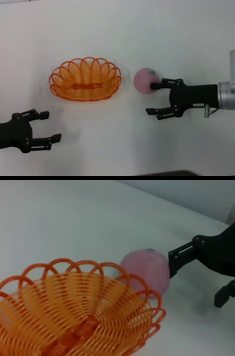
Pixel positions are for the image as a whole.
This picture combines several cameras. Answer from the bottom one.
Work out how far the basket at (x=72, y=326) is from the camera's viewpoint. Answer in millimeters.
About 287 mm from the camera.
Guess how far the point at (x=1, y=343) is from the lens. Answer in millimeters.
About 235 mm from the camera.
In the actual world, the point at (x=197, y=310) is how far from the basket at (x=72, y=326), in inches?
Approximately 6.4 in.
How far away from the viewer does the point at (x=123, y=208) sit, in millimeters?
It's roughly 640 mm from the lens.
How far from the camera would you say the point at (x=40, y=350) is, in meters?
0.254 m or so.
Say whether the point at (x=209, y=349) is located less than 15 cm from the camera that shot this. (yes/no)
No
